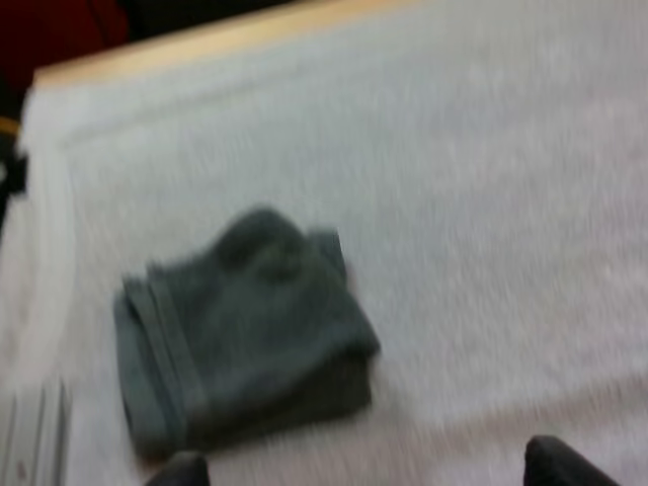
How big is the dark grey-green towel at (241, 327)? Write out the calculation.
Physical span ≈ 14.4 cm
Opposite edges: (119, 359), (354, 299)
Span in the image = sqrt((354 - 119)^2 + (359 - 299)^2) = 243 px
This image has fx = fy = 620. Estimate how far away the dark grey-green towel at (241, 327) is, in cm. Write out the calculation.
Depth = focal length * physical span / span in the image = 620 * 14.4 / 243 = 36.7 cm
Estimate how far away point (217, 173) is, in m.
0.47
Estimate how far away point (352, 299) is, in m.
0.37
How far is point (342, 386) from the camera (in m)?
0.34
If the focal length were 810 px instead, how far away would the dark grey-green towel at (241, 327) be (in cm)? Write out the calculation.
Depth = focal length * physical span / span in the image = 810 * 14.4 / 243 = 48.0 cm
